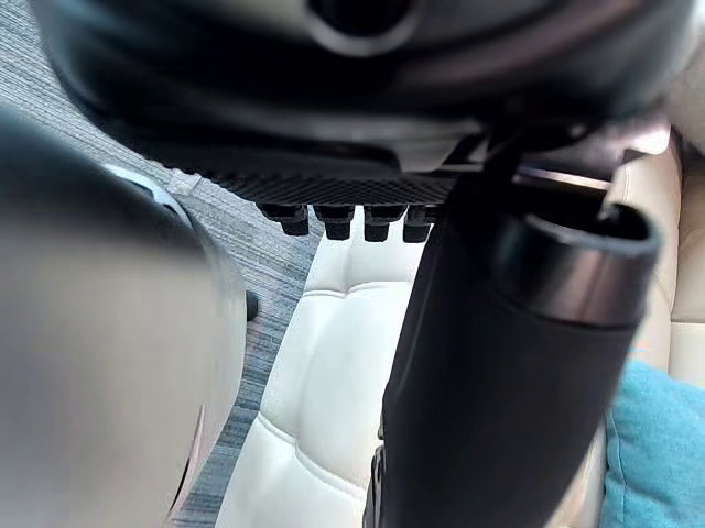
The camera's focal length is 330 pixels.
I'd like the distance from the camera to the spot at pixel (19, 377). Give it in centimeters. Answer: The camera is 6.6 centimeters from the spot at pixel (19, 377).
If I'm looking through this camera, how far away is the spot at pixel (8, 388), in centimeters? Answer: It's about 6.4 centimeters away.
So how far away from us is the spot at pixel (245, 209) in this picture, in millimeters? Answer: 631 millimeters.
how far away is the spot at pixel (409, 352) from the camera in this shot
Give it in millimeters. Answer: Looks like 61 millimeters.
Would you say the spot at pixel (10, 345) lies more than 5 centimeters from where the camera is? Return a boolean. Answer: True
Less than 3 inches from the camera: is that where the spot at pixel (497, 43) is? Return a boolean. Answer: True
